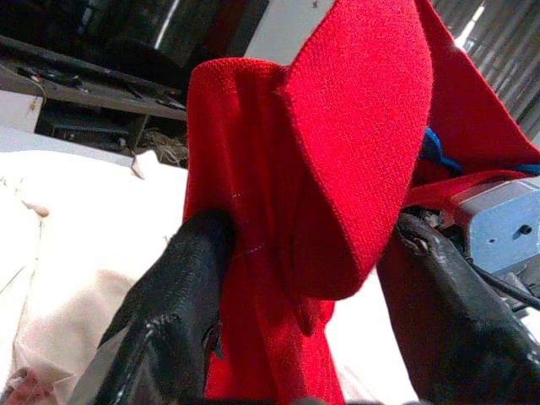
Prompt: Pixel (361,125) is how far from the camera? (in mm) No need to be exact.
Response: Around 71 millimetres.

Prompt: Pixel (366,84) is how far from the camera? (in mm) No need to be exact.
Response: Around 71 millimetres.

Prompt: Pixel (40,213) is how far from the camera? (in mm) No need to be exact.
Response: Around 330 millimetres.

